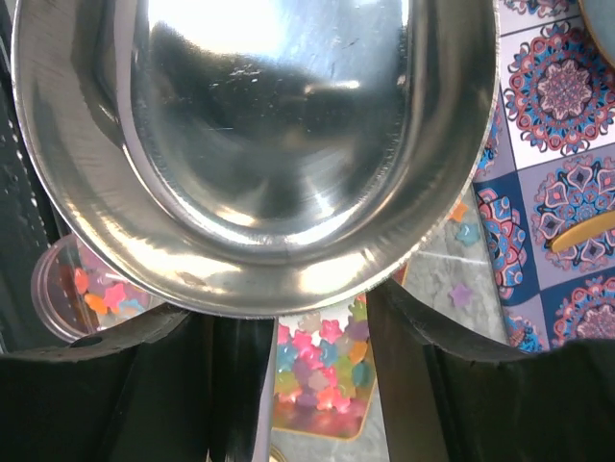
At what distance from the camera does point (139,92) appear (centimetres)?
11.4 cm
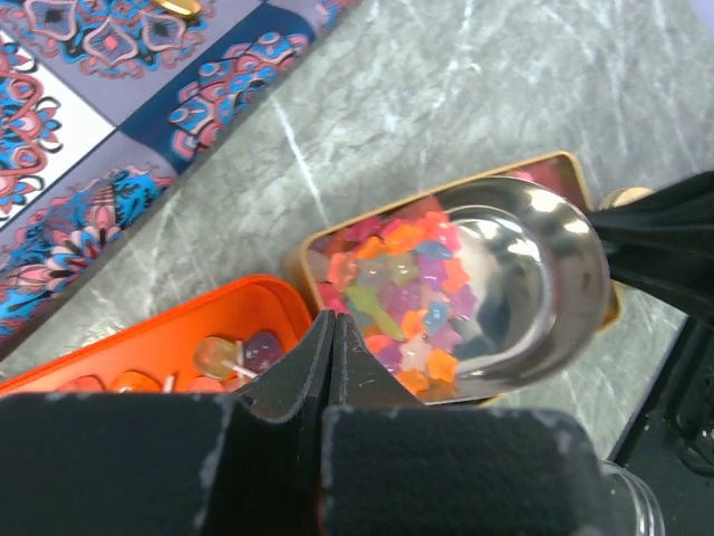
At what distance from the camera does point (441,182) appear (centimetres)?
29.7 cm
